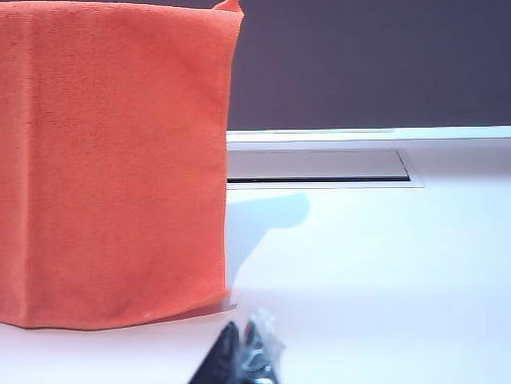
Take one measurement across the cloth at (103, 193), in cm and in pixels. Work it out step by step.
Physical size ≈ 23.8 cm
Endpoints: (103, 3), (103, 328)
Size in pixels = 328 − 3 = 325 px
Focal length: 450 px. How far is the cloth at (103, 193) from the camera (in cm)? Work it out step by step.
Distance = focal length × physical size ÷ size in pixels = 450 × 23.8 ÷ 325 = 33.0 cm
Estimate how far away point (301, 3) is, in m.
0.579
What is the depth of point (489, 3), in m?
0.570
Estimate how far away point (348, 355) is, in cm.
30.8
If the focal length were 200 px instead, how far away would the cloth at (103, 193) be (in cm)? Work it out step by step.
Distance = focal length × physical size ÷ size in pixels = 200 × 23.8 ÷ 325 = 14.6 cm
